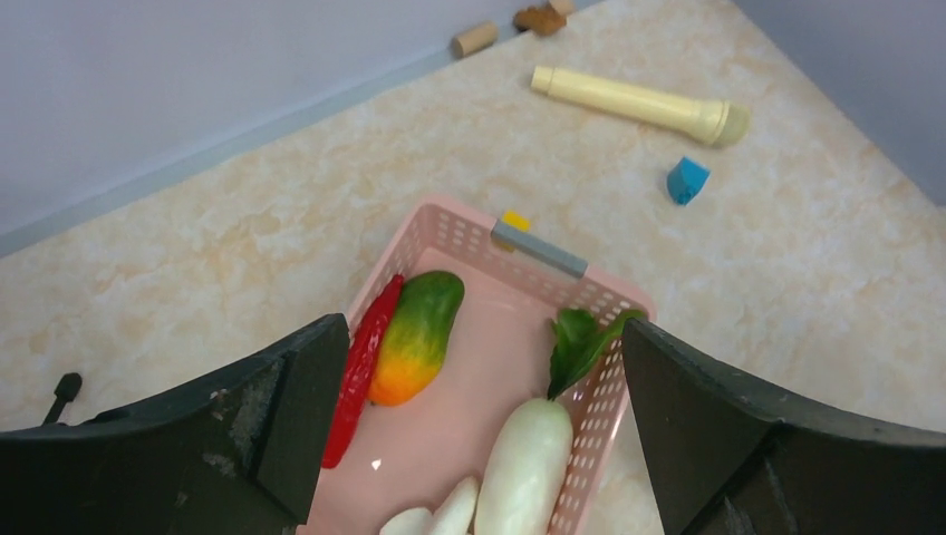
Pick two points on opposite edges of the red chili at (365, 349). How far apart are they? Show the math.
Real size ≈ 15.0 cm
Edge pixels: (327, 469), (387, 283)
Size in the image = sqrt((387 - 327)^2 + (469 - 283)^2) = 195 px
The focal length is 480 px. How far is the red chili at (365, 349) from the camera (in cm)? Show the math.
Distance = focal length * real size / size in the image = 480 * 15.0 / 195 = 36.9 cm
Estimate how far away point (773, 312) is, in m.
0.474
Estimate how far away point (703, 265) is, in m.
0.485
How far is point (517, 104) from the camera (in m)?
0.532
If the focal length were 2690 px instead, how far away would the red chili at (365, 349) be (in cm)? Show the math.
Distance = focal length * real size / size in the image = 2690 * 15.0 / 195 = 206.9 cm
